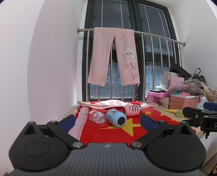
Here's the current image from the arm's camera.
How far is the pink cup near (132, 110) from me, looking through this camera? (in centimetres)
I'd estimate 65.9 cm.
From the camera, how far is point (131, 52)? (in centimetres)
101.3 cm, roughly.
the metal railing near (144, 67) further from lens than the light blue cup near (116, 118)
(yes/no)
yes
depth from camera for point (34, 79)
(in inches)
Around 13.3 in.
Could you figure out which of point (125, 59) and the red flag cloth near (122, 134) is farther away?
Point (125, 59) lies farther out.
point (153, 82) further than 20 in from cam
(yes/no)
yes
